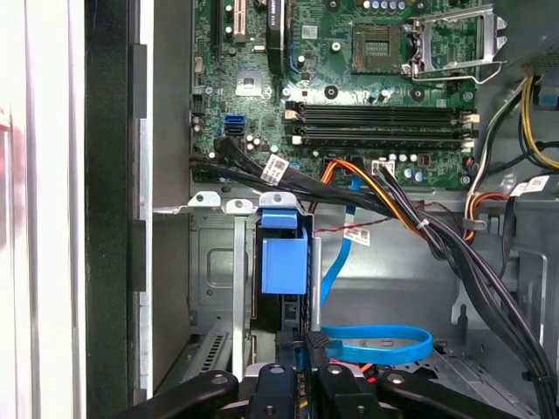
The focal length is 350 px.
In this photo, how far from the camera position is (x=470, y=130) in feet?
0.931

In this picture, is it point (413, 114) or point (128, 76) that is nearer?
point (128, 76)

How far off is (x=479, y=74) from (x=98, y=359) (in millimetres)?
337

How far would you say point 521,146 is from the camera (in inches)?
10.91

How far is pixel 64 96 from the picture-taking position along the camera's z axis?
321mm

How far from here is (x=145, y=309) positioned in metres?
0.155

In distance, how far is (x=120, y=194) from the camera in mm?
146

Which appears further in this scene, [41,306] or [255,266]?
[41,306]

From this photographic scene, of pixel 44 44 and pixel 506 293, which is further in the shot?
pixel 44 44

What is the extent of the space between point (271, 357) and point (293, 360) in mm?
41

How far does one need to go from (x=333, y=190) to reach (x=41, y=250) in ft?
0.920

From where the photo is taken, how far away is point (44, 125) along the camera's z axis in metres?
0.322

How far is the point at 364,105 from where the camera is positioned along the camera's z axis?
294 mm

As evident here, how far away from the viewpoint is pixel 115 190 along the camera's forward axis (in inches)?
5.75

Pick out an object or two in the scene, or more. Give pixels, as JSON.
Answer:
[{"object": "SATA cable", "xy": [384, 355]}]

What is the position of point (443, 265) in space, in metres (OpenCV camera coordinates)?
(0.155, 0.049, 0.322)

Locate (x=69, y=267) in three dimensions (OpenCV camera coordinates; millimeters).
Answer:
(-197, 51, 325)

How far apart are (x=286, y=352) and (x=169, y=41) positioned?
0.686ft
